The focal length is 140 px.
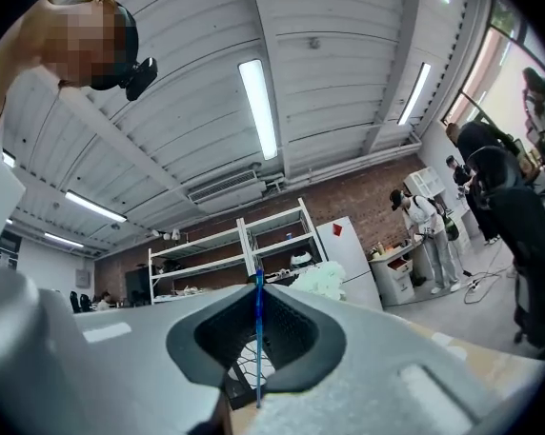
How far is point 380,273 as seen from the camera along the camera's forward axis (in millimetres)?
1874

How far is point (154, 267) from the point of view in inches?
87.89

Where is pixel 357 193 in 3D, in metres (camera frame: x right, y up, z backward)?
(1.739, 0.473, -2.701)

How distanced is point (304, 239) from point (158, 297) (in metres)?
2.661

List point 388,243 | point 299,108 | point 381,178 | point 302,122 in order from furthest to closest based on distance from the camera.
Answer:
1. point 381,178
2. point 388,243
3. point 302,122
4. point 299,108

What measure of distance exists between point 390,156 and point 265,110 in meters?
3.214

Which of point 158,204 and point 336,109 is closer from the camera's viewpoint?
point 336,109

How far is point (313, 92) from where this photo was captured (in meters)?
1.467

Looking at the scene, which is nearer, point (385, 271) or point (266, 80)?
point (266, 80)

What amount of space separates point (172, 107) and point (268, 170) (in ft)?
6.090

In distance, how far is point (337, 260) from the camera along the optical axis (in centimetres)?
179.4

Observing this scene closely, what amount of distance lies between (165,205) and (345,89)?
12.388ft

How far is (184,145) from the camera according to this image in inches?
63.29

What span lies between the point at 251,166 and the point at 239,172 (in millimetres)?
598

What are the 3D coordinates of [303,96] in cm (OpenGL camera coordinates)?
(42.2, 153.6, -149.5)

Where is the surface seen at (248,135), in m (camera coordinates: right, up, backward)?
(-0.331, 1.161, -1.843)

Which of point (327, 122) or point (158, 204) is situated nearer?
point (327, 122)

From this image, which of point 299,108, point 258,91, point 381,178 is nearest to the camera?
point 258,91

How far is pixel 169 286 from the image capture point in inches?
96.26

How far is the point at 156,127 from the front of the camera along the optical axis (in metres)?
1.227

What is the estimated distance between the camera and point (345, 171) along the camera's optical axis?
2.778 m

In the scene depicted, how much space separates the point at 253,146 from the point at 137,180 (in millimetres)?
2011

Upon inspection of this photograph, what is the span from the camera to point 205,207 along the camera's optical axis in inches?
100.74
